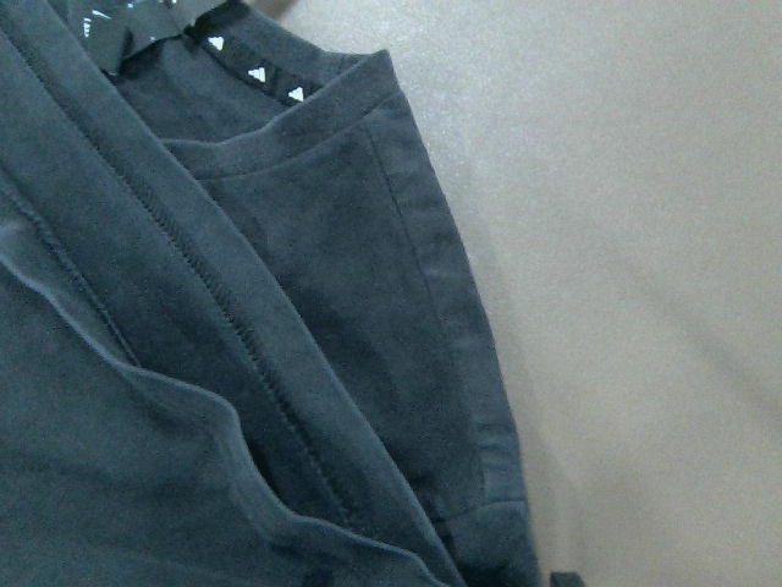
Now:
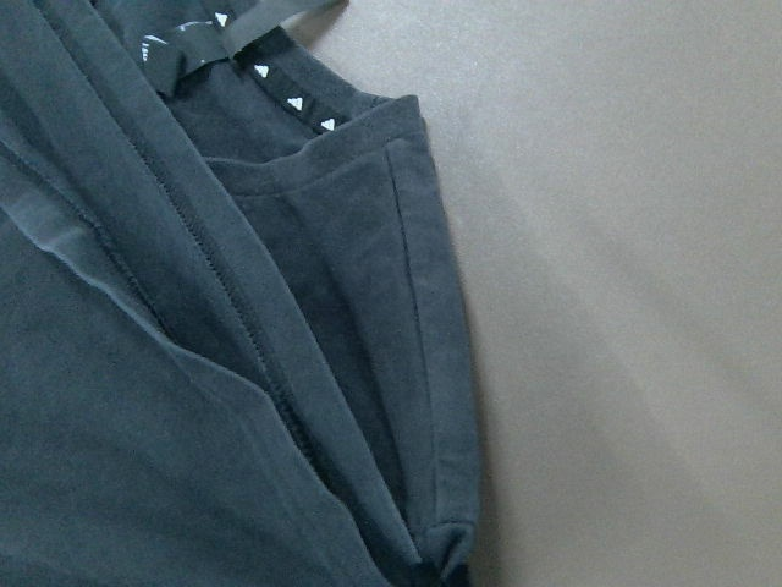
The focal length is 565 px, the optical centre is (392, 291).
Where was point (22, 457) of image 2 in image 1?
out of view
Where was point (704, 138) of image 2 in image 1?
[752, 172]
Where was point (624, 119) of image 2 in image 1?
[661, 148]
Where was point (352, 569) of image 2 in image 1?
out of view
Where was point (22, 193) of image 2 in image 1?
out of view
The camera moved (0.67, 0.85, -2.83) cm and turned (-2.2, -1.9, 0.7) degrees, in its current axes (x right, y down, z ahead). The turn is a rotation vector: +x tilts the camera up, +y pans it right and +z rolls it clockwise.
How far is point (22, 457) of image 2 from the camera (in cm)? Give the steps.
Match in image 1: out of view, so can't triangulate
Estimated depth ~ 21.7 cm
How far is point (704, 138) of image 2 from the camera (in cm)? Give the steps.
Match in image 1: (752, 172)
Lens distortion: small
With the camera's turn undone = (752, 172) rotated by (2.2, 1.9, -0.7) degrees = (781, 142)
Disparity in x = 781 - 704 = 77 px
Pixels from centre = 781 - 392 = 389 px
Depth = (focal length * move right - pixels from centre * move ahead) / disparity = (565 * 0.67 - 389 * (-2.83)) / 77 = (378.55 - (-1100.87)) / 77 = 1479.42 / 77 = 19.2 cm
